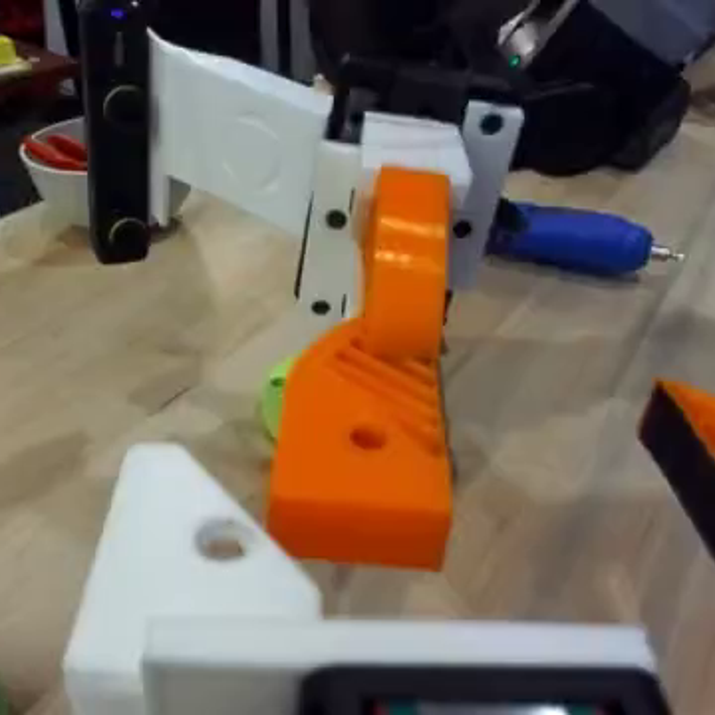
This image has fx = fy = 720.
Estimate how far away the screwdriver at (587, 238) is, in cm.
54.9
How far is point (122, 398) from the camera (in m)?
0.459
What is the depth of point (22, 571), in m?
0.352
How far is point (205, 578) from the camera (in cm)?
14.5
